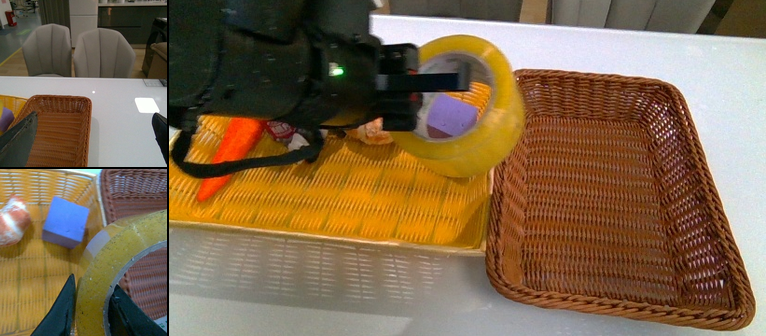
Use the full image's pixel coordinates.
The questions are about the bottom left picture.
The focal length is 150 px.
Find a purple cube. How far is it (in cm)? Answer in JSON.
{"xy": [65, 221], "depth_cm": 22.6}
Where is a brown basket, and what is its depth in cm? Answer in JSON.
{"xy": [142, 182], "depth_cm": 31.9}
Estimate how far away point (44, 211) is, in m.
0.284
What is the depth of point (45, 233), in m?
0.226
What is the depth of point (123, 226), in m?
0.075
